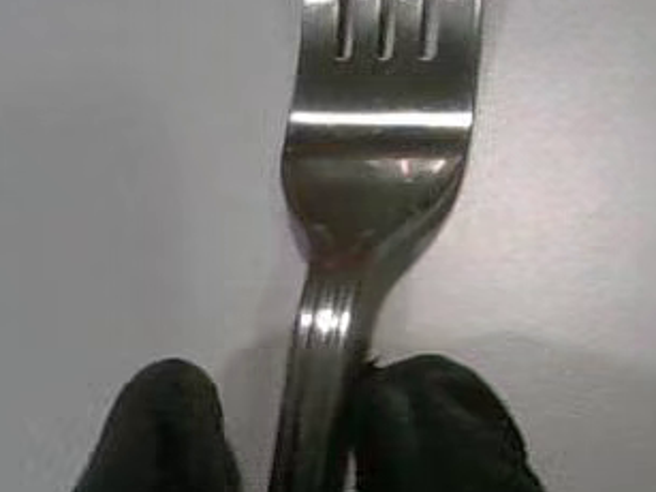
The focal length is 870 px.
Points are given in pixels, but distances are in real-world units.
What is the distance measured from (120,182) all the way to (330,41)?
3.5 centimetres

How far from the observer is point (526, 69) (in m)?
0.118

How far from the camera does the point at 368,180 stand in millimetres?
106

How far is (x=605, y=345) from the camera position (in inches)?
4.09

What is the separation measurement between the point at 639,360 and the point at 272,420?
1.67 inches

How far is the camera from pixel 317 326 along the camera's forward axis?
101 mm

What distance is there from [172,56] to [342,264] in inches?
1.75

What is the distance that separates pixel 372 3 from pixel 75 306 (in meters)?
0.055

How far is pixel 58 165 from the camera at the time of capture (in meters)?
0.123

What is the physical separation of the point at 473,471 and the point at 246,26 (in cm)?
7.3

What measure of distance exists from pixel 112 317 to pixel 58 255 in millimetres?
13

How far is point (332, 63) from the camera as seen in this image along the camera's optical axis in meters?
0.111

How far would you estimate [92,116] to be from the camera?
0.410 feet

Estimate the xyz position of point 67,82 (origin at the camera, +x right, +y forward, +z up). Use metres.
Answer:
(-0.039, 0.127, 0.024)

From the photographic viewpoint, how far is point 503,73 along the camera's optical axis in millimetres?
118

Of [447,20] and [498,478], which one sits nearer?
[498,478]

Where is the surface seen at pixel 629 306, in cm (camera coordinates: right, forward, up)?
(3.5, 10.5, -0.7)

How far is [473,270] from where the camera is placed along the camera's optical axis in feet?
0.357

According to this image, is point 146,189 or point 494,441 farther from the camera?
point 146,189

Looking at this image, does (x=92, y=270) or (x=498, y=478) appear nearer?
(x=498, y=478)

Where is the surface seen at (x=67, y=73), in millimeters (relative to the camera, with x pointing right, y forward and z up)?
(-39, 128, 26)
